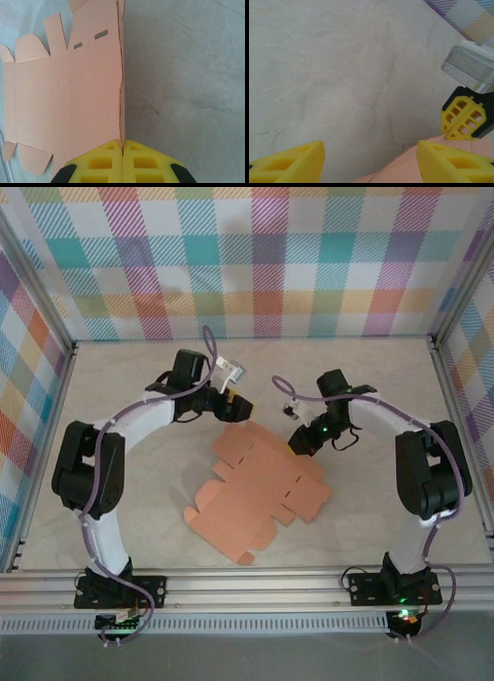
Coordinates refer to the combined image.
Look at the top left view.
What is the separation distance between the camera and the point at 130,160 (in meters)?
0.067

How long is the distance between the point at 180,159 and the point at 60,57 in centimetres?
18.5

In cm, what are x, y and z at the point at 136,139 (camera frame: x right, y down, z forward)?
(1.7, 5.2, 16.3)

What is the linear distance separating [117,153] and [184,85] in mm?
101

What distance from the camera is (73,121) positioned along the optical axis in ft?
0.589

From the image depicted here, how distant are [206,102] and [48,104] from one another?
199mm

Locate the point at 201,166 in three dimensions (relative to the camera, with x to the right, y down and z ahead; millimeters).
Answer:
(72, 67, 133)

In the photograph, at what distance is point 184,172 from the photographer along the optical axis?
0.189ft

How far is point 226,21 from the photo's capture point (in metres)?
0.132

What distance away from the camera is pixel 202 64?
138 mm

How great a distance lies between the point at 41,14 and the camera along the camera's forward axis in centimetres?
25.9

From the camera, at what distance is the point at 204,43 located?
0.138 meters

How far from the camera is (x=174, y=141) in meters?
0.145

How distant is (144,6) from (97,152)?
16.3 centimetres

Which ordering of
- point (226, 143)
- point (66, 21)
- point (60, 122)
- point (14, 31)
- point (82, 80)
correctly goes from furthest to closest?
point (14, 31) → point (66, 21) → point (60, 122) → point (82, 80) → point (226, 143)

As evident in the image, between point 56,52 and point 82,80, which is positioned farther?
point 56,52

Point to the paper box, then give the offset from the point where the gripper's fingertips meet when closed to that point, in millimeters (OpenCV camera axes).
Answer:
(76, 87), offset (-53, -40, 83)

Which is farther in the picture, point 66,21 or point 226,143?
point 66,21
